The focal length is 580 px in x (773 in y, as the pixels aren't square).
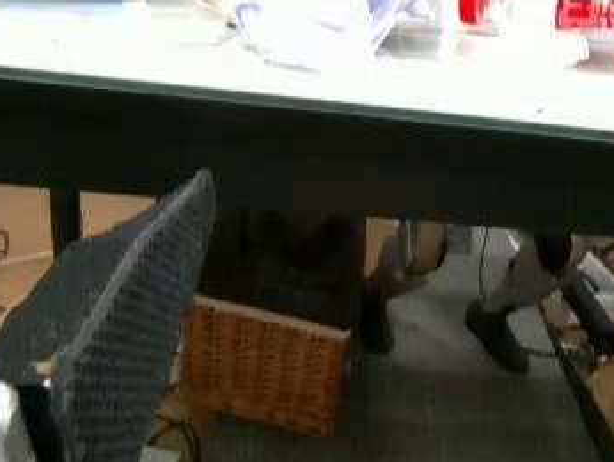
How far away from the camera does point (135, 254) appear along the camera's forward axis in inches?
3.77

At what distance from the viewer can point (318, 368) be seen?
1.082 metres

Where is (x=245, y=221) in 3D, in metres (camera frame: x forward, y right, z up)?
(1.396, -0.136, 0.020)

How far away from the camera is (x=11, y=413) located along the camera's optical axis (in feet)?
0.244

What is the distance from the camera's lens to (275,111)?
0.265m

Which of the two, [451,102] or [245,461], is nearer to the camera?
[451,102]

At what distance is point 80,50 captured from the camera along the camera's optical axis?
29.9 cm

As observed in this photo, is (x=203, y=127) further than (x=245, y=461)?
No

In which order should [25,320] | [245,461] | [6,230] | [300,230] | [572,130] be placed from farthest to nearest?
[6,230]
[300,230]
[245,461]
[572,130]
[25,320]

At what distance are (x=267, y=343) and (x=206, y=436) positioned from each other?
17.8 cm

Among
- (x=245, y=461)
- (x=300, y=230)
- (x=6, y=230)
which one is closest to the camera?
(x=245, y=461)

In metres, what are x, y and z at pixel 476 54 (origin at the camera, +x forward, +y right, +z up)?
(0.371, 0.114, 0.089)

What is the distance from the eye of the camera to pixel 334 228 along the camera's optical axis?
4.632ft

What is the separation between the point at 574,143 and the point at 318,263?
120.0 cm

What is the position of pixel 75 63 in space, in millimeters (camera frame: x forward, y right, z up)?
(283, -105, 59)

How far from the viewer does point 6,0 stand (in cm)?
38.4

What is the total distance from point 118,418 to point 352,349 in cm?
127.6

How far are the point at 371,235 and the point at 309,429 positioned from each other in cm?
45.6

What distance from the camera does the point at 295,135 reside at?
0.882 ft

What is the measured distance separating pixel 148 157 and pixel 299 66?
8.0cm

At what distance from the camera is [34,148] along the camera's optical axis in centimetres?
28.3

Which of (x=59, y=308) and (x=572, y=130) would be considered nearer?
(x=59, y=308)
